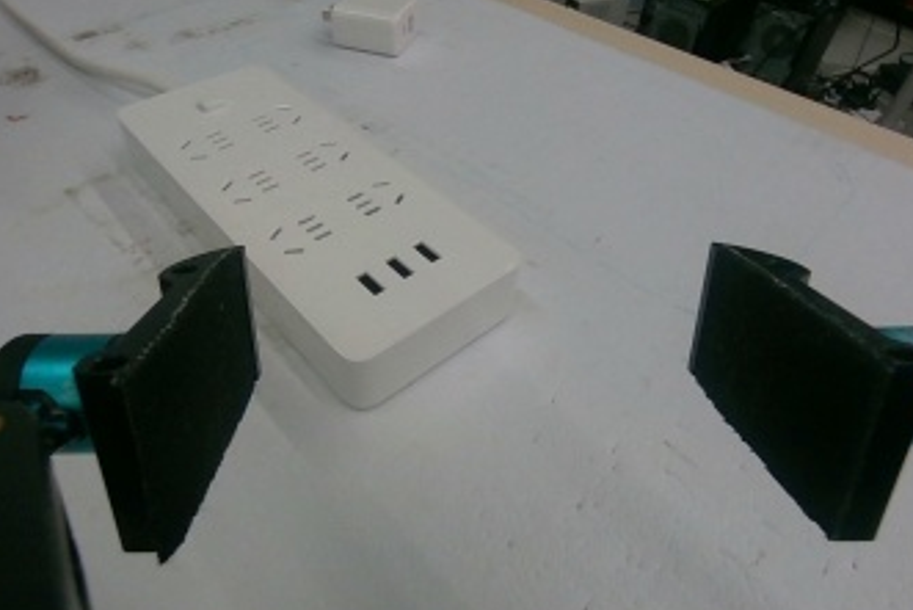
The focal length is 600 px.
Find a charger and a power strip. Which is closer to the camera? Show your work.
Charger: at (373, 17), depth ~ 40.4 cm
Power strip: at (382, 274), depth ~ 23.0 cm
Comparison: 23.0 < 40.4
Answer: power strip
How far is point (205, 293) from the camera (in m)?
0.10
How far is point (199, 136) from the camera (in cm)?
29.2
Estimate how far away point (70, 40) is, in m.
0.43
